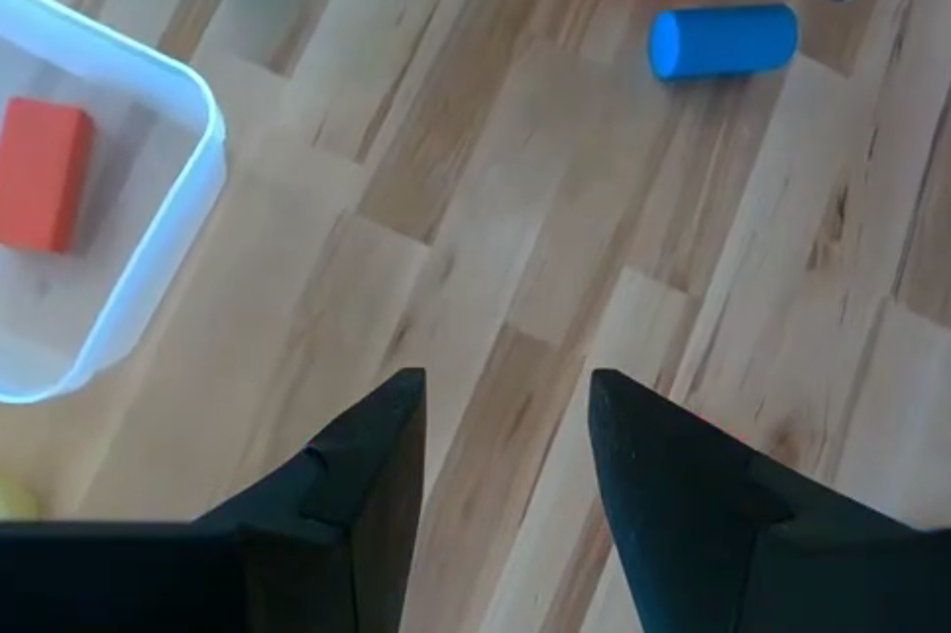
Q1. Sweeping right in the camera image, does the gripper travel away from or toward the red block located at (34, 172)? Return JSON.
A1. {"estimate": "away from"}

Q2. Would a rule saying the gripper must be to the right of the red block located at (34, 172), in the camera's view, be satisfied? Return JSON.
A2. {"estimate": "yes"}

